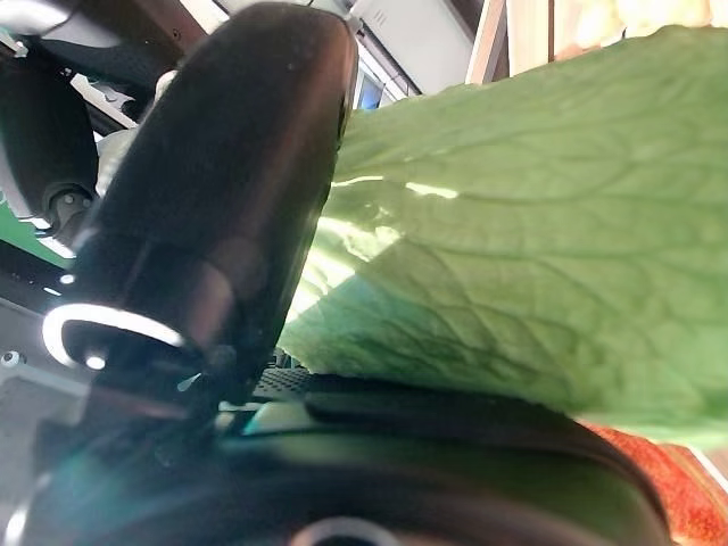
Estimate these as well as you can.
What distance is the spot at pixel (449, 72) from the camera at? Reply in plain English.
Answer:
Estimated at 1.50 meters.
